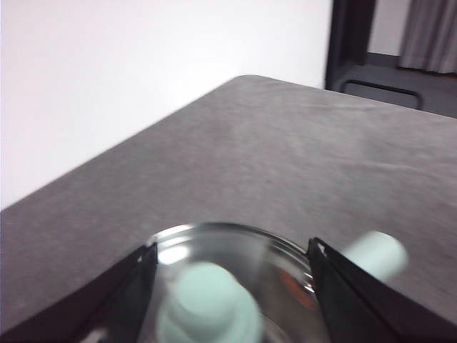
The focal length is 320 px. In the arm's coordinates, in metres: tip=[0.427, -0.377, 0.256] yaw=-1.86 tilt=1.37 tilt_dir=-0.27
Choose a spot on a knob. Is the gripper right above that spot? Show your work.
Knob: at (207, 304)
Spot straight below the gripper: (246, 330)
Error right in the image: about -0.015 m
Error up in the image: about 0.002 m
Image right, in the arm's axes = (cos(yaw), sin(yaw)) = (cos(-1.86), sin(-1.86)) = (-0.285, -0.958)
Image up, in the arm's axes = (-sin(yaw), cos(yaw)) = (0.958, -0.285)
Move = error right * image right + error up * image up = -0.015 * (-0.285, -0.958) + 0.002 * (0.958, -0.285) = (0.006, 0.014) m
Goal = tip + move = (0.427, -0.377) + (0.006, 0.014) = (0.433, -0.363) m
Distance to move = sqrt(0.006^2 + 0.014^2) = 0.015 m
Lined up (within 0.02 m)? 0.015 < 0.02, so yes
